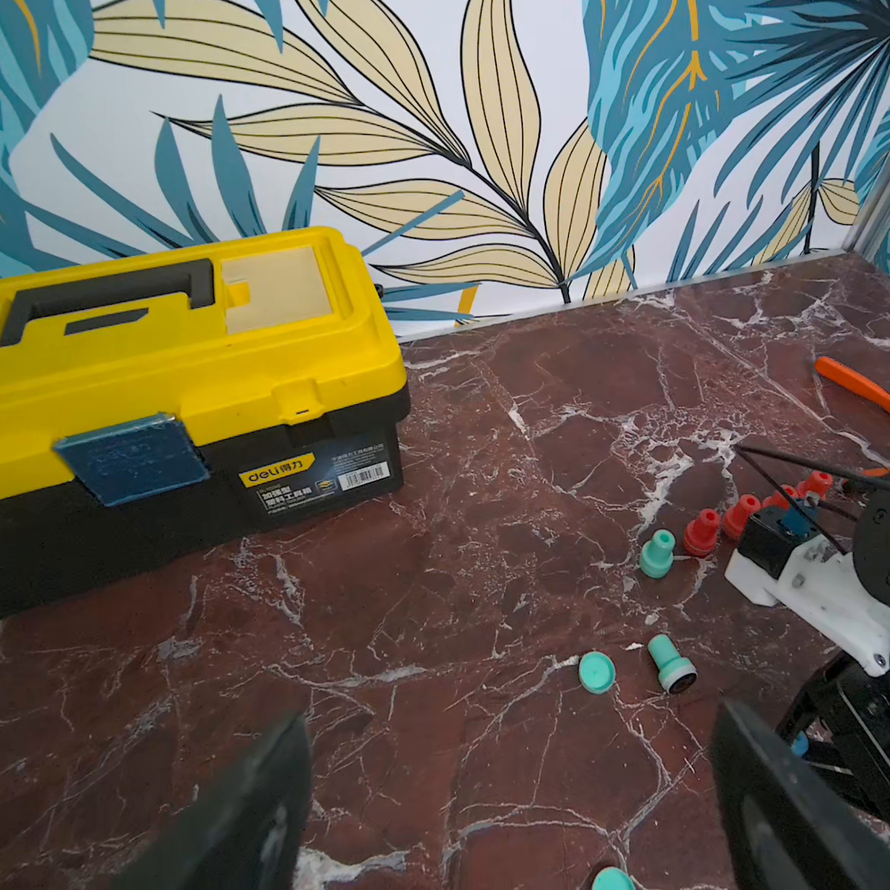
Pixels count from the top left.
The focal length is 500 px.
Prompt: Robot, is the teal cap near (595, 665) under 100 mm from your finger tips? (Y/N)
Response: N

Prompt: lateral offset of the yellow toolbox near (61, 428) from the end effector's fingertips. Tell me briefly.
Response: That's 269 mm left.

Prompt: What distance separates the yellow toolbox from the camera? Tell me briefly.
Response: Its depth is about 297 mm.

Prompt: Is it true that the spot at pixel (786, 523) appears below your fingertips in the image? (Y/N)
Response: N.

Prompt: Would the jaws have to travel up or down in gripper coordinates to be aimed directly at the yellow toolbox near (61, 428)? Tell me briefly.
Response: Go down.

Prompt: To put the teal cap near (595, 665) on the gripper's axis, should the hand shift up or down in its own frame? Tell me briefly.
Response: Move the gripper down.

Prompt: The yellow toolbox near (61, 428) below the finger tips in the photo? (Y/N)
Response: N.

